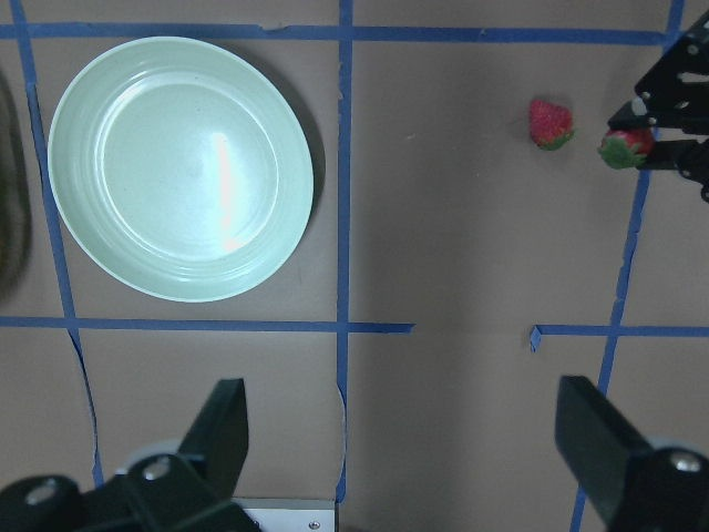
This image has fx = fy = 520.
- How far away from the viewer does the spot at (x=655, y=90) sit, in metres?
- 0.286 m.
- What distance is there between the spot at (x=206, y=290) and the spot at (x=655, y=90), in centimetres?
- 34.2 cm.
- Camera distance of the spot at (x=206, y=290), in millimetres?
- 424 mm.
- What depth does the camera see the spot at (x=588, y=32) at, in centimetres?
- 37.8 cm.
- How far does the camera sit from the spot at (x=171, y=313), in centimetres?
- 45.2 cm.
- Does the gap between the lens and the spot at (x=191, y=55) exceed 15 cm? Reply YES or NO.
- YES.
